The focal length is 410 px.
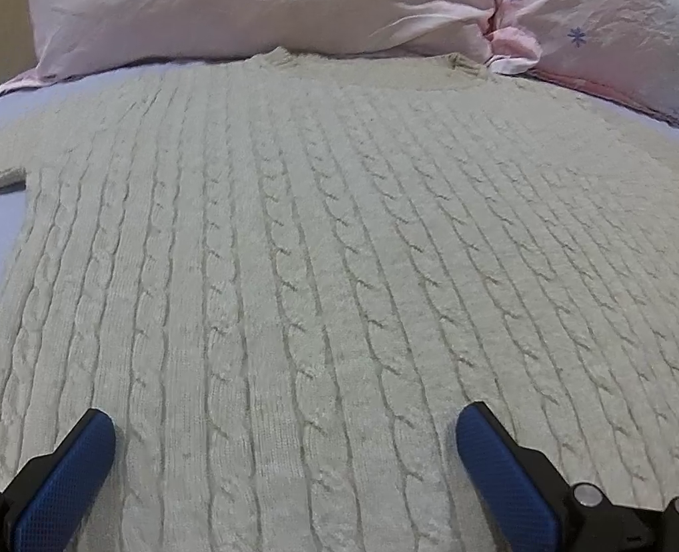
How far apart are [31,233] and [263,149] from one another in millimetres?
129

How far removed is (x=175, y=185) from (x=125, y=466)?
13.9cm

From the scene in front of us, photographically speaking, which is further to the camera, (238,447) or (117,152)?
(117,152)

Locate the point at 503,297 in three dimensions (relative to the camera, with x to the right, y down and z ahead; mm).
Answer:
(64, 8, 151)

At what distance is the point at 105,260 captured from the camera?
147mm

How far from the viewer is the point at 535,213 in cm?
19.5

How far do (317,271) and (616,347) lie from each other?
125 mm

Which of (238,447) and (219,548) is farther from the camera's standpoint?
(238,447)

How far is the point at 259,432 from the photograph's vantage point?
0.351ft

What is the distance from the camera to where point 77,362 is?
115 millimetres

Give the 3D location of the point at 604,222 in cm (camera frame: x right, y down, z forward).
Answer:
(15.1, -3.2, 19.7)

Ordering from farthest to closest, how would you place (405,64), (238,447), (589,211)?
(405,64), (589,211), (238,447)

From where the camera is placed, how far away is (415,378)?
0.124 meters

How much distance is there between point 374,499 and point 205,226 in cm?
12.7

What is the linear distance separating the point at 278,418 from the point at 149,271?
0.259 ft

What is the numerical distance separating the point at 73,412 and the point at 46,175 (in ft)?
0.514

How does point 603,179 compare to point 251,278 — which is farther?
point 603,179

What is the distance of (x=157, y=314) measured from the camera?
133mm

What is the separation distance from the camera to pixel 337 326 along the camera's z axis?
0.136 m

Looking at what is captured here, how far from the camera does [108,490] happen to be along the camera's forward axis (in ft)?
0.288

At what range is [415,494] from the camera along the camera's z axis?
0.097 m

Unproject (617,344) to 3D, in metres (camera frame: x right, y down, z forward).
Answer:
(0.114, 0.025, 0.137)

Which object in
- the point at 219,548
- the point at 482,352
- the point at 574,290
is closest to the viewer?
the point at 219,548
